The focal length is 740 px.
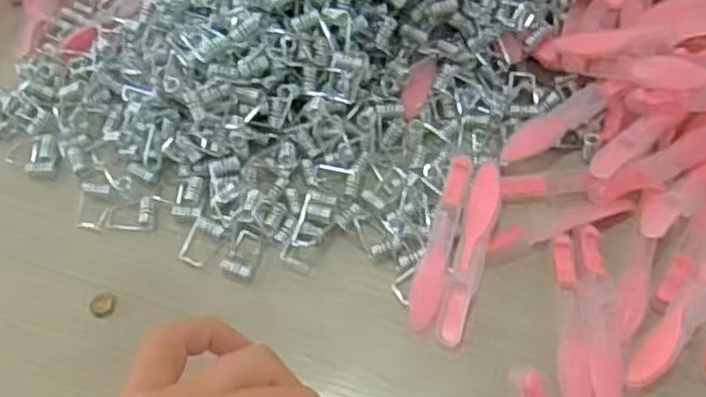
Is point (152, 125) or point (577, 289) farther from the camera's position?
point (152, 125)

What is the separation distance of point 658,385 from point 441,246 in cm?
10.2

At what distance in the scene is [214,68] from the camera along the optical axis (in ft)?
1.129

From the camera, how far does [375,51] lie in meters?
0.372

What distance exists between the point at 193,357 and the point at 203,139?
0.119 meters

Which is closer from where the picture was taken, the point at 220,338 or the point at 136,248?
the point at 220,338

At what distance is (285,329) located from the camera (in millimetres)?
317

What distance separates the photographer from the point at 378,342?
313mm

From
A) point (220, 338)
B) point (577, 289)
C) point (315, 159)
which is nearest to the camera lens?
point (220, 338)

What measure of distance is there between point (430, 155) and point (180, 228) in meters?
0.123

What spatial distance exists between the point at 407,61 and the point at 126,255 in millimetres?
163

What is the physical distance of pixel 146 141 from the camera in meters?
0.354

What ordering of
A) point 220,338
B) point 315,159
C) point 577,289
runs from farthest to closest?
point 315,159
point 577,289
point 220,338

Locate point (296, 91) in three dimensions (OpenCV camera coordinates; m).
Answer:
(-0.027, -0.051, 0.354)

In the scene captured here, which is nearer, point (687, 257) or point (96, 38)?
point (687, 257)

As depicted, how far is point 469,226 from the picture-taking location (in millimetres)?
321

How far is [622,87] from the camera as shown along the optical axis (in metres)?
0.356

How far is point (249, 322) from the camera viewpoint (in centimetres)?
31.7

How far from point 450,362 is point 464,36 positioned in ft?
0.528

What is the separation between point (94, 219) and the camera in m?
0.345

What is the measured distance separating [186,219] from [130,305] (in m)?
0.046

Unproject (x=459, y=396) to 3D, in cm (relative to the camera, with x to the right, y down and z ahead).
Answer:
(4.2, 7.9, 29.8)

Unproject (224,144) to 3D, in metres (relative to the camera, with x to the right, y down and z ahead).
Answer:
(-0.061, -0.026, 0.350)
